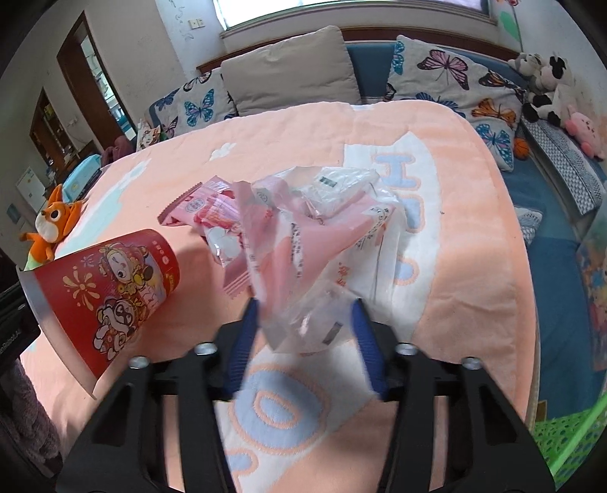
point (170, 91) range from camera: 115 centimeters
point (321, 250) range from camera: 11 centimeters
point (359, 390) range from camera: 11 centimeters
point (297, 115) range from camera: 32 centimeters
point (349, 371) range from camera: 11 centimeters
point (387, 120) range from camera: 27 centimeters
